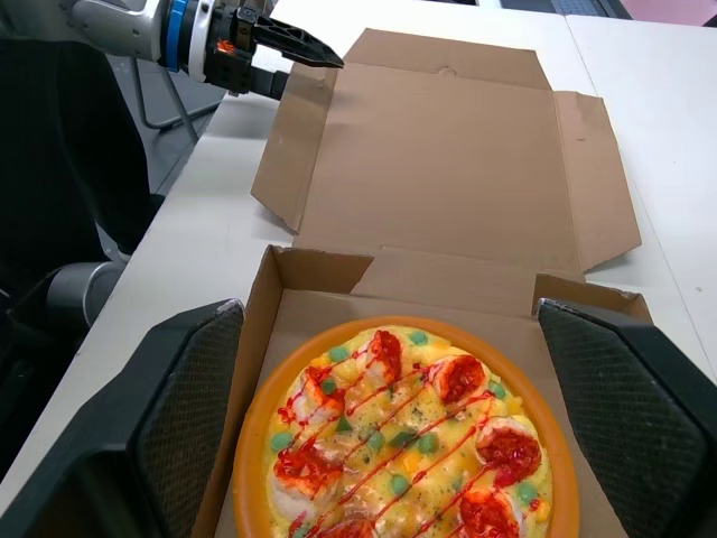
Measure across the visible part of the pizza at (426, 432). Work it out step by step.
Actual size: about 14.0 cm
Edges: (268, 432), (537, 432)
Size in the image = 537 - 268 = 269 px
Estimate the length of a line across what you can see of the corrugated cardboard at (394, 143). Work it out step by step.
Actual size: about 30.7 cm
Edges: (272, 130), (622, 168)
Size in the image = sqrt((622 - 272)^2 + (168 - 130)^2) = 352 px
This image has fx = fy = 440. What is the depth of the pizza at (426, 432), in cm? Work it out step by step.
Depth = focal length * actual size / size in the image = 440 * 14.0 / 269 = 22.9 cm
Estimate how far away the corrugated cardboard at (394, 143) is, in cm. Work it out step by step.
Depth = focal length * actual size / size in the image = 440 * 30.7 / 352 = 38.4 cm
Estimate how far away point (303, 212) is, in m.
0.342
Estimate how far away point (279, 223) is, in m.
0.337
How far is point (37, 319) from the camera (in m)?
0.309
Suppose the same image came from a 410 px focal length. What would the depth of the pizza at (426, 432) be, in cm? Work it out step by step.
Depth = focal length * actual size / size in the image = 410 * 14.0 / 269 = 21.3 cm
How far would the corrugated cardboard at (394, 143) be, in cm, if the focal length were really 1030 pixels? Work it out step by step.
Depth = focal length * actual size / size in the image = 1030 * 30.7 / 352 = 89.8 cm
